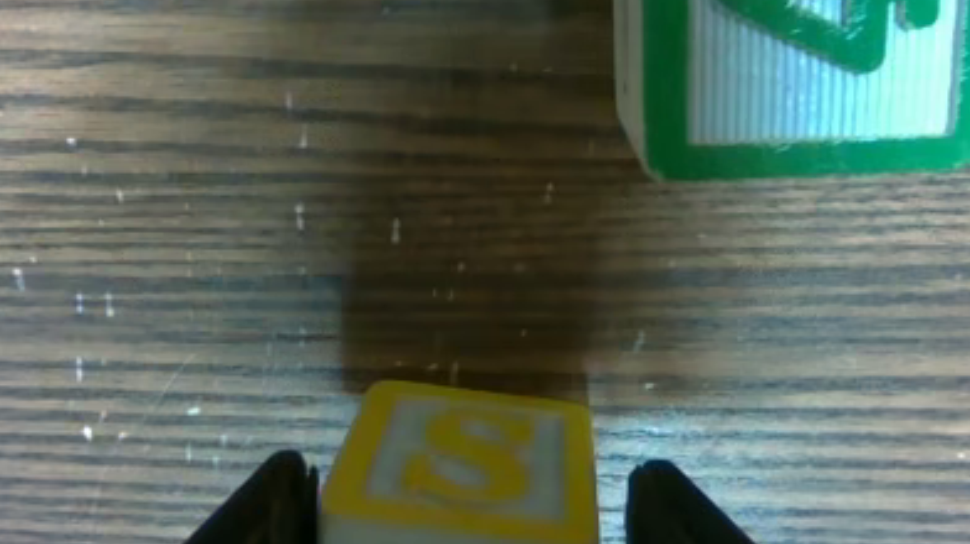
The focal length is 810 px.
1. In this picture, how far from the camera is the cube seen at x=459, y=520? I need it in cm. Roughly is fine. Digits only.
8
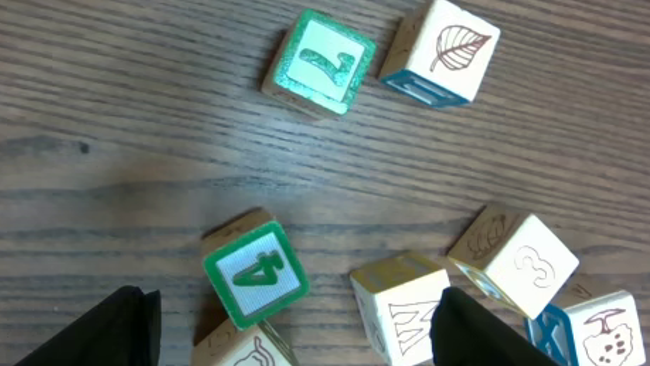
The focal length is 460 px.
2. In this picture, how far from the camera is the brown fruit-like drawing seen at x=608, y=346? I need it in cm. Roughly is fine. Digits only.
18
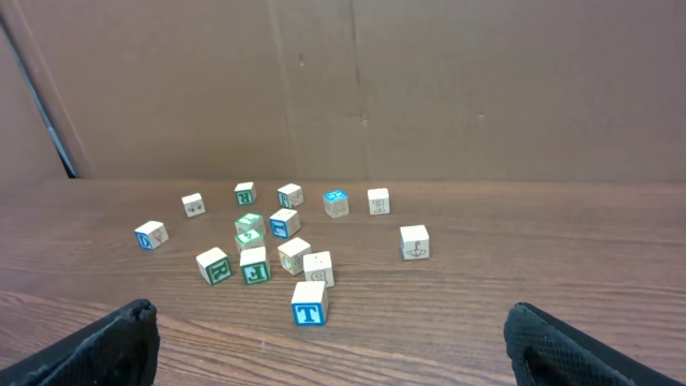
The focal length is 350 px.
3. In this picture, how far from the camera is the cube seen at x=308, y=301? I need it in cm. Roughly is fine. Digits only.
33
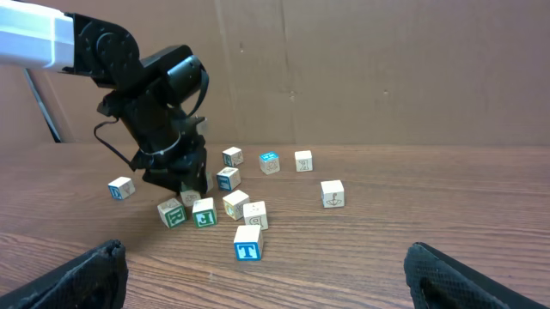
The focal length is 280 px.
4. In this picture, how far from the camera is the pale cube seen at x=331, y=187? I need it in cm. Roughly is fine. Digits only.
41
